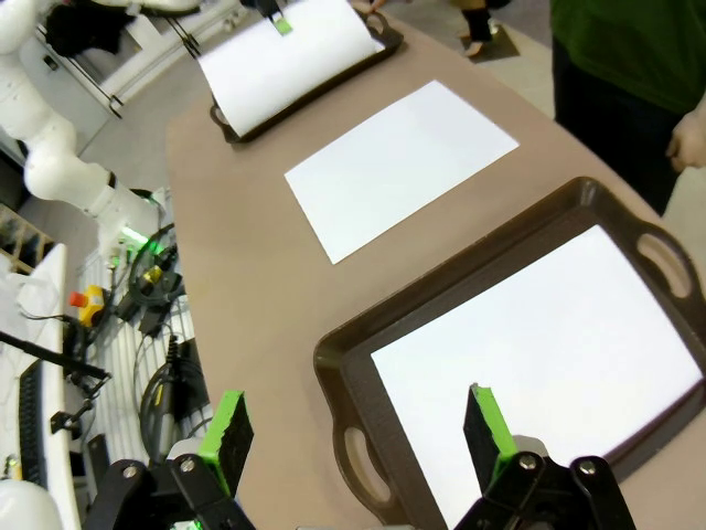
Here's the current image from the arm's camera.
Query: From the camera's viewpoint, is the surface at (693, 285) closer in than the surface at (640, 62)? Write 1 for yes and 0 for no.
Result: 1
Query: Camera-to-surface at (635, 16) range (centimetres)?
Result: Roughly 36.1 centimeters
Query: How far into the scene is the surface at (203, 28), counting from the camera (centimetres)?
Result: Roughly 359.9 centimeters
Query: Range to the surface at (428, 155) (centimetres)?
Result: Roughly 53.2 centimeters
